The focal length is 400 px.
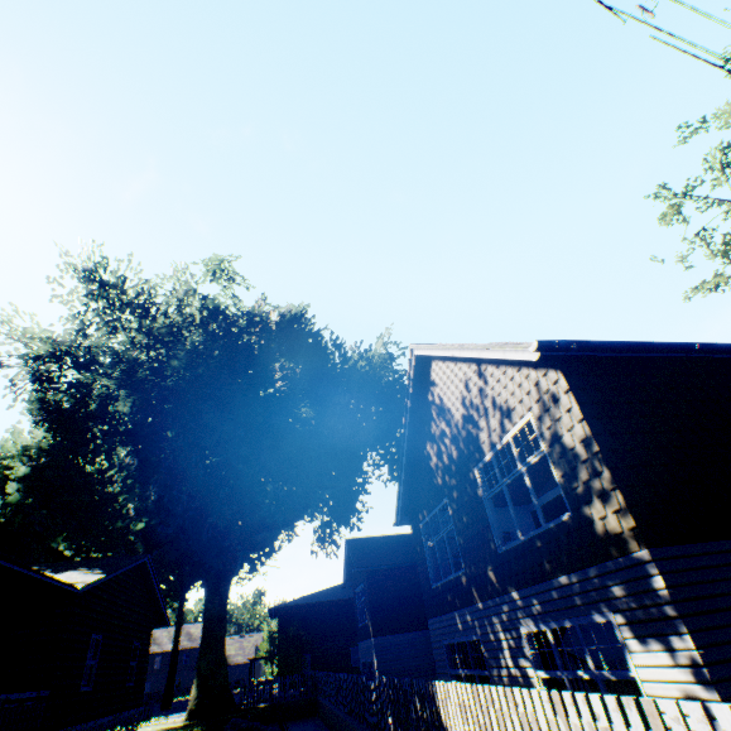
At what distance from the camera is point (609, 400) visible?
7009 millimetres

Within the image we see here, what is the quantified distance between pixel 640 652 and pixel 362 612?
79.5ft

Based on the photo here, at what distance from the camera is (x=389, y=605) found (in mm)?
22108

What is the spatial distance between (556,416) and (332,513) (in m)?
31.7

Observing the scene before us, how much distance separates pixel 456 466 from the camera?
37.2 feet

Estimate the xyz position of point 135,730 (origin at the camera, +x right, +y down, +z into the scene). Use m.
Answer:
(-10.54, 16.77, 17.90)

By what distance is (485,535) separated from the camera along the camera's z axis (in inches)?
382

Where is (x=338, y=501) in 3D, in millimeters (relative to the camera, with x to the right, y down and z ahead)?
(-2369, 12221, 35451)

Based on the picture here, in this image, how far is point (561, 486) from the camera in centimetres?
714

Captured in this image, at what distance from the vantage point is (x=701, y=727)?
2.36 metres

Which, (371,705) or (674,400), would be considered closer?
(674,400)

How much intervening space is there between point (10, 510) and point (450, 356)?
206ft

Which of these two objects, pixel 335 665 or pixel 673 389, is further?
pixel 335 665

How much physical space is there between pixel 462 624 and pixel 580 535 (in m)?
6.02

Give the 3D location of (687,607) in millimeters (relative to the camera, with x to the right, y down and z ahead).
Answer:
(4122, 3121, 5074)

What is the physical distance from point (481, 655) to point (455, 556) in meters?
13.0

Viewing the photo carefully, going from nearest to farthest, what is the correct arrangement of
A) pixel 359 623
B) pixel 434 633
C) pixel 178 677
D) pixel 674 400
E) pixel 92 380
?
pixel 674 400
pixel 434 633
pixel 92 380
pixel 359 623
pixel 178 677

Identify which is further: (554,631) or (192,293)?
(192,293)

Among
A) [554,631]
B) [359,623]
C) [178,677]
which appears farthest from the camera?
[178,677]

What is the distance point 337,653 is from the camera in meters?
39.0

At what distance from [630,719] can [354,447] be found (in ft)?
105

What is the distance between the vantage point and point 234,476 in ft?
90.5

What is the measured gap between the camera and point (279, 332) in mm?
32442
